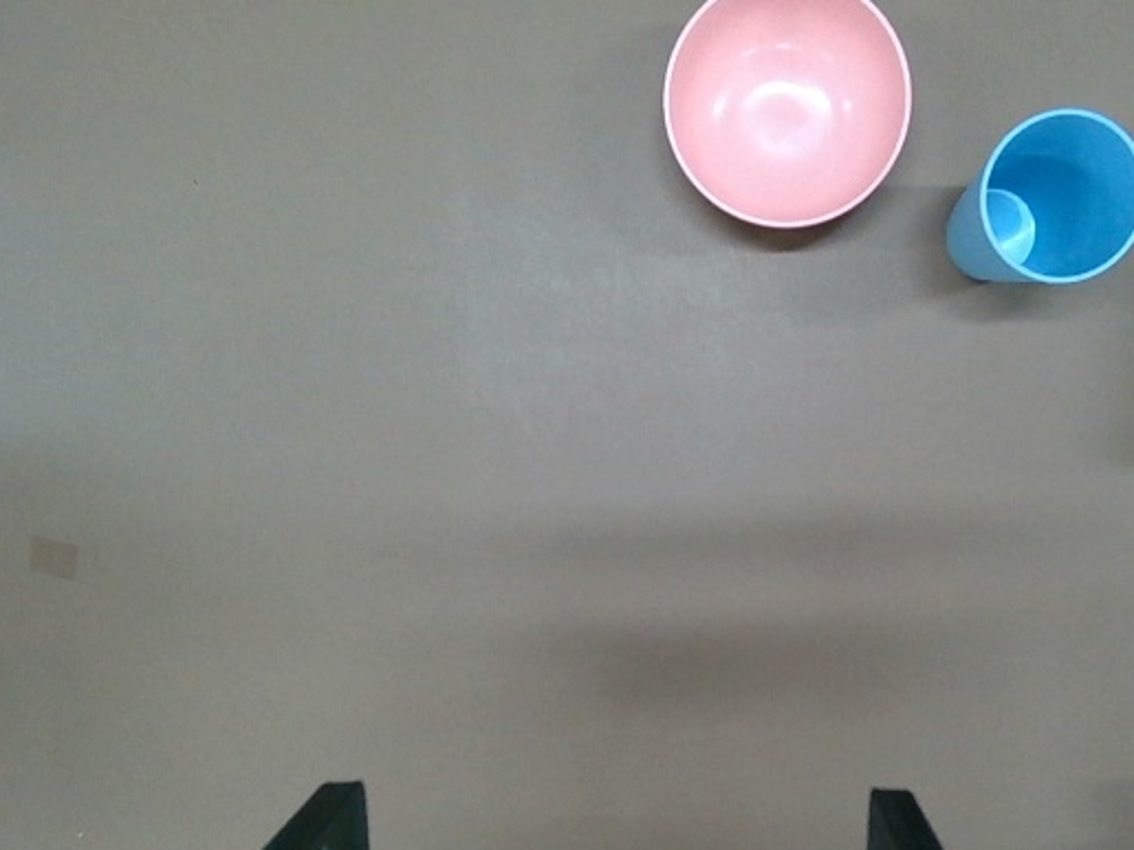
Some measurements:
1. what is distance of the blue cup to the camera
48.9cm or so.
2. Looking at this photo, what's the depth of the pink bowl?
Roughly 49.5cm from the viewpoint.
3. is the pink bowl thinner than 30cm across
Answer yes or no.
Yes
